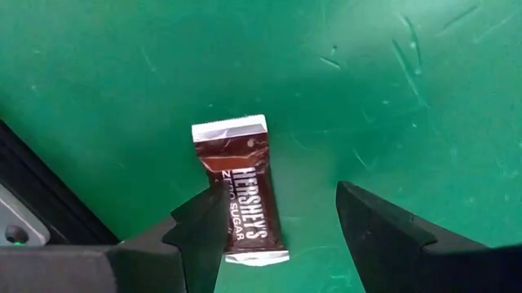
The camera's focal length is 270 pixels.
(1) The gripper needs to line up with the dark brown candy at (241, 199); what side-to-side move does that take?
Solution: Roughly 0.019m left.
